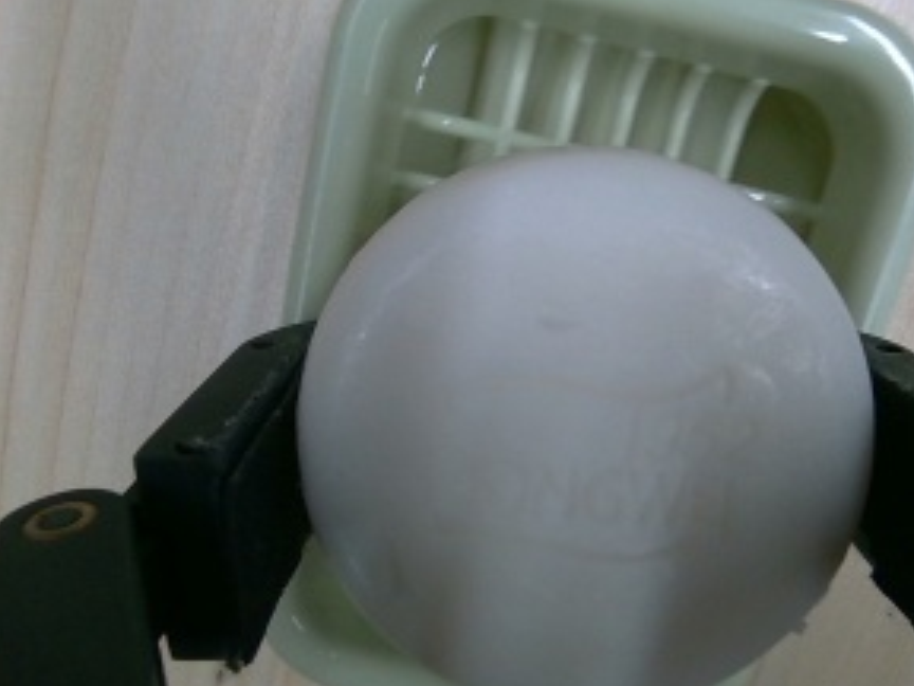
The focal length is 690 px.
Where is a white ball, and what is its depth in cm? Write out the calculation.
Location: (585, 411)
Endpoints: (299, 427), (871, 427)
Apparent size = 871 - 299 = 572 px
True size ≈ 6.3 cm
Depth = focal length * true size / apparent size = 690 * 6.3 / 572 = 7.6 cm
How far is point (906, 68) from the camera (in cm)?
9.1
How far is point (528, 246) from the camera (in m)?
0.069
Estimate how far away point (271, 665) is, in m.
0.153
